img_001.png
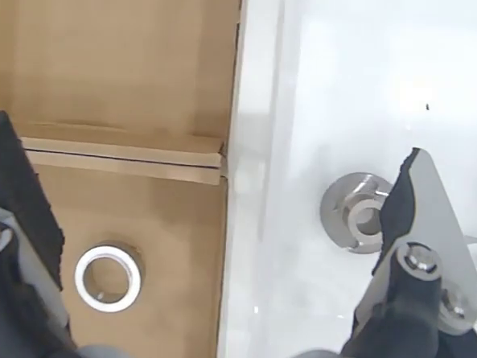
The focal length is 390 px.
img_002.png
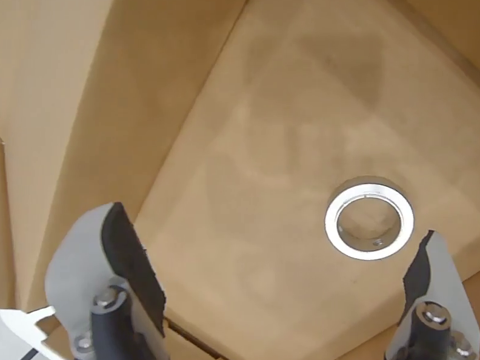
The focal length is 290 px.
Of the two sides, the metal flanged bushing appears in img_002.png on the right.
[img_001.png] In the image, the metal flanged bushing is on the left.
